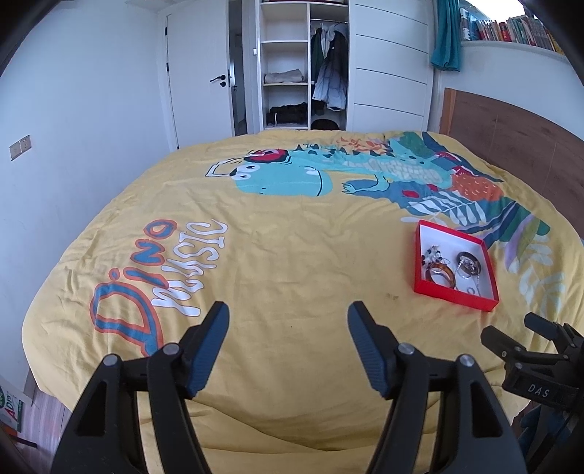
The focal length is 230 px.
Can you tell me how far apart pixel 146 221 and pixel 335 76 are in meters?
1.606

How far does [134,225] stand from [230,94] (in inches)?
62.82

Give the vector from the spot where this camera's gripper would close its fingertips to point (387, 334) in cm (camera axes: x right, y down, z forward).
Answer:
(4.2, 0.3, -4.8)

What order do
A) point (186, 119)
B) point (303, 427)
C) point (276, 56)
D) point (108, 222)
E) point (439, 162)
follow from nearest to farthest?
1. point (303, 427)
2. point (108, 222)
3. point (439, 162)
4. point (276, 56)
5. point (186, 119)

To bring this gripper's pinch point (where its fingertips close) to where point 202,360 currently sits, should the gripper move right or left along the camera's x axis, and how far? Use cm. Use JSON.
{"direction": "left", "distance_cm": 3.4}

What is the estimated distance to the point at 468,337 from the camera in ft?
0.913

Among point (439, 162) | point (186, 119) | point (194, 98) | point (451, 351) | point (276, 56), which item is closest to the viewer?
point (451, 351)

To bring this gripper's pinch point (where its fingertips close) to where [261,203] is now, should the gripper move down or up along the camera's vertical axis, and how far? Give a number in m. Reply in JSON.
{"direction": "up", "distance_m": 0.153}

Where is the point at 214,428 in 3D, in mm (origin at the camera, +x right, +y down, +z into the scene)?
(-91, 223, 196)

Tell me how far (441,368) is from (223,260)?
43.0 cm

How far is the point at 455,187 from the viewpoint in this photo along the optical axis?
69.3 centimetres

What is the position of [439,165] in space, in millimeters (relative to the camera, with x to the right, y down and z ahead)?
(700, -376, 827)

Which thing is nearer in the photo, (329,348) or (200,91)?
(329,348)

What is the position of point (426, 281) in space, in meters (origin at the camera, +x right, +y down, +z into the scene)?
(0.251, 0.064, 0.353)

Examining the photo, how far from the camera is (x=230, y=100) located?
1.597 m

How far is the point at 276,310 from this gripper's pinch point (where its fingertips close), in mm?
235

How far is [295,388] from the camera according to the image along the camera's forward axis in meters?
0.252

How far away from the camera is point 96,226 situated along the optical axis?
566 millimetres

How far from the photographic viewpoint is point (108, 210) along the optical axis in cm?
65.5

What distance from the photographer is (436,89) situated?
1198 mm

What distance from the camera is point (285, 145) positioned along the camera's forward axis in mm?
1022

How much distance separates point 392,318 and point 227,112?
1.988 meters

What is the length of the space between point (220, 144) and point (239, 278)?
1034mm

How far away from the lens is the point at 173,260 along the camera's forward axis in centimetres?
43.7

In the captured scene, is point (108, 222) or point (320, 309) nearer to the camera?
point (320, 309)

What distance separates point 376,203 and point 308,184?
0.741 feet

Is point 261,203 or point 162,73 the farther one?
point 162,73
